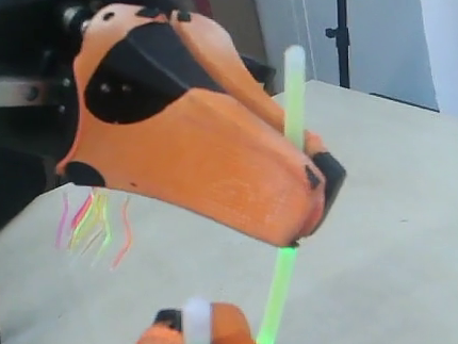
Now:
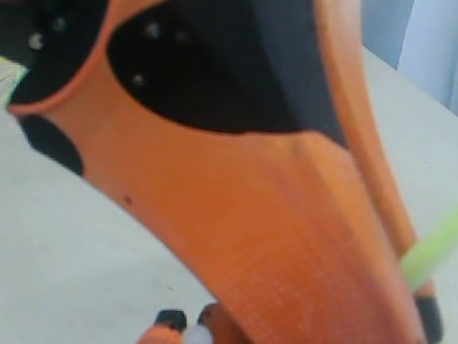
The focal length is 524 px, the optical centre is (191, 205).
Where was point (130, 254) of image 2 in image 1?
out of view
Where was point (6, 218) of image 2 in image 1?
out of view
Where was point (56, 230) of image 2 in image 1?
out of view
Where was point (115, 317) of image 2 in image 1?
out of view
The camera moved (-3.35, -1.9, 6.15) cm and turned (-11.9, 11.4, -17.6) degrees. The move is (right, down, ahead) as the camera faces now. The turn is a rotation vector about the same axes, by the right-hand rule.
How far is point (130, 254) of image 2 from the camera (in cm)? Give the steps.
Same point in image 1: out of view, so can't triangulate
Depth by eye ~ 41.7 cm
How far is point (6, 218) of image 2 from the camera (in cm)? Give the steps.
Same point in image 1: out of view, so can't triangulate
Depth by eye ~ 42.9 cm
